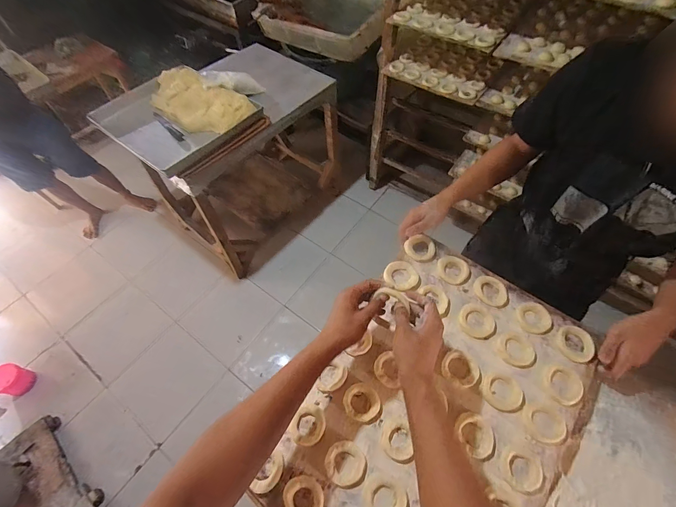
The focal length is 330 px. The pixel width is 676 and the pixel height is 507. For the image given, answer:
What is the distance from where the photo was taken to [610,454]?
22.90 inches

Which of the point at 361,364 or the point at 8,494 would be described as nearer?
the point at 361,364

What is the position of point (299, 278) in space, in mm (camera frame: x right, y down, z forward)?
(-217, 143, 1847)

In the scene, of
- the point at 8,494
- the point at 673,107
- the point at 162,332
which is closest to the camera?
the point at 673,107

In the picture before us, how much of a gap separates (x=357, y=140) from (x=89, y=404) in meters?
1.935

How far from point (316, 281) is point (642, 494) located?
1458 mm

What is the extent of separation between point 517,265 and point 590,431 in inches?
15.86

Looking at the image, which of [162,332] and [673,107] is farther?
[162,332]

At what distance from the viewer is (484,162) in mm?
746

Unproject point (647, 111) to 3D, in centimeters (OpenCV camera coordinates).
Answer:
(43.1, -19.7, 46.1)

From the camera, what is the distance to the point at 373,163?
1.954 metres

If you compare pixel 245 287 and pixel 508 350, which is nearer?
pixel 508 350

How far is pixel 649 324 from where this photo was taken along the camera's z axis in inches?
22.73

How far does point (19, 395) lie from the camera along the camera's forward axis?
4.872ft

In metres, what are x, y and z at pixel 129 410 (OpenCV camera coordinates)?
(-0.941, 0.707, 1.478)

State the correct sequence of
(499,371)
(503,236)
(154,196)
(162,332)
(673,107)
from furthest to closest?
1. (154,196)
2. (162,332)
3. (503,236)
4. (499,371)
5. (673,107)

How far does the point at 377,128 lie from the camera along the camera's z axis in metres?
1.738

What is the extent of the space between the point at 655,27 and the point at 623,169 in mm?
197

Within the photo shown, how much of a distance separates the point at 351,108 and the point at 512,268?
1721mm

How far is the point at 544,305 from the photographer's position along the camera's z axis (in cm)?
68.1

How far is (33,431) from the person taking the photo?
4.520ft

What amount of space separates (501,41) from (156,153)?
1406mm

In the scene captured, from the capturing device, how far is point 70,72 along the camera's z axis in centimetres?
207.8
